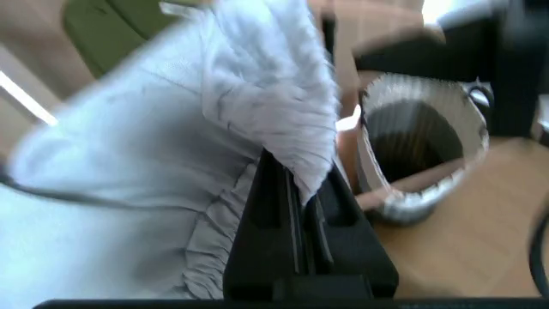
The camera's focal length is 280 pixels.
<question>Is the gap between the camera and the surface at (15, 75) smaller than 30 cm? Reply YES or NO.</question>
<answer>NO</answer>
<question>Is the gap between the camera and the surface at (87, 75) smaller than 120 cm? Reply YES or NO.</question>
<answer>YES</answer>
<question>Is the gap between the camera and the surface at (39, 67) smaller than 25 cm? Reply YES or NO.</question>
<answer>NO</answer>
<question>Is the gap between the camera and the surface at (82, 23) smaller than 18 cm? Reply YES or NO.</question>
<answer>NO</answer>
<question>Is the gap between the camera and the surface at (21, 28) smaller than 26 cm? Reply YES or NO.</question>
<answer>NO</answer>
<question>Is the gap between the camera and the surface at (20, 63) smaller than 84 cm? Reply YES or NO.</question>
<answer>YES</answer>
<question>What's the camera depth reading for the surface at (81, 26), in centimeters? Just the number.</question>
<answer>42.3</answer>
